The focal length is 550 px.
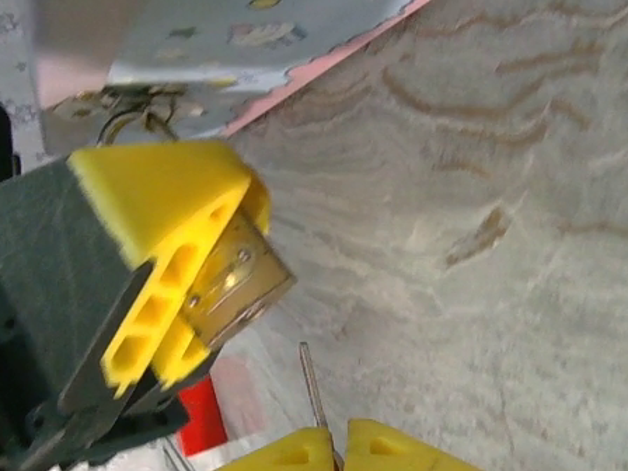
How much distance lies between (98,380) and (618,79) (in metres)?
0.121

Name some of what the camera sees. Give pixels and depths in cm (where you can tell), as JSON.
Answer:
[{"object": "thin silvery key", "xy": [313, 384]}, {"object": "brass padlock", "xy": [239, 281], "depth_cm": 14.0}]

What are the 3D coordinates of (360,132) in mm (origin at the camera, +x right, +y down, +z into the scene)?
(13, -29, 153)

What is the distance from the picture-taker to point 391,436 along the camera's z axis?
0.083 meters

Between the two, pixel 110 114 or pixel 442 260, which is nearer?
pixel 442 260

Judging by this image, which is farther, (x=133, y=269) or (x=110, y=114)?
(x=110, y=114)

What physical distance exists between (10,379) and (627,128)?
5.65 inches

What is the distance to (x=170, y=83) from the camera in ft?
0.482

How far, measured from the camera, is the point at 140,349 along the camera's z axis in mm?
138

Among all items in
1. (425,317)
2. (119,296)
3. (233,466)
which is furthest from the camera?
(425,317)

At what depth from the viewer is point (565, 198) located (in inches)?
3.77

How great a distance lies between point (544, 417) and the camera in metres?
0.109

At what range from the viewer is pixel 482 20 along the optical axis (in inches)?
4.17

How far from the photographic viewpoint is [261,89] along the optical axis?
0.546 ft

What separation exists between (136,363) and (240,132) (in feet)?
0.428

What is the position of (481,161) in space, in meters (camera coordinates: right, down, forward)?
(0.035, -0.015, 0.113)

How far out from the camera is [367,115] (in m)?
0.148

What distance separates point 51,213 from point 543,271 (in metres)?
0.109
